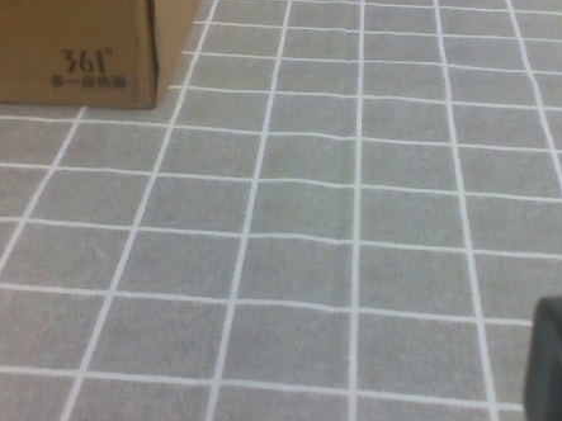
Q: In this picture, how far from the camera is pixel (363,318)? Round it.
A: 30 centimeters
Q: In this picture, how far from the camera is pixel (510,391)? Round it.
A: 27 centimeters
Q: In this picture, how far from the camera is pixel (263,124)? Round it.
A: 40 centimeters
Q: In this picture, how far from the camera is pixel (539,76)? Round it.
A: 44 centimeters
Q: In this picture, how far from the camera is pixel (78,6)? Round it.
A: 37 centimeters
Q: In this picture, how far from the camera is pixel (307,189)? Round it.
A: 36 centimeters
